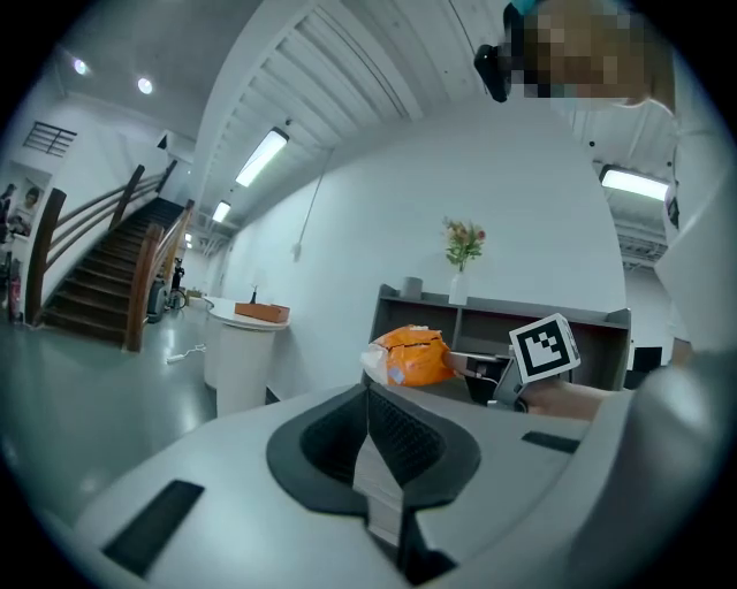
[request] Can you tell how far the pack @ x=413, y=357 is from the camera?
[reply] It's about 25.6 centimetres away.
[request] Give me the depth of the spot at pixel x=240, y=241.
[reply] About 318.7 centimetres.
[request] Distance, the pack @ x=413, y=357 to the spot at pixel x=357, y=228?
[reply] Around 98.1 centimetres, point to point.
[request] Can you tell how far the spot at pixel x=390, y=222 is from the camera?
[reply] Roughly 92.2 centimetres from the viewpoint.
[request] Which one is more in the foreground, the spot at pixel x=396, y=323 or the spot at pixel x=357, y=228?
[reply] The spot at pixel x=396, y=323 is the nearer one.
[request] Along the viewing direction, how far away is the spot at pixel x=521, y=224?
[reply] 54.4 centimetres.
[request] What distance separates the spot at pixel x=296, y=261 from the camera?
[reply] The depth is 143.0 centimetres.
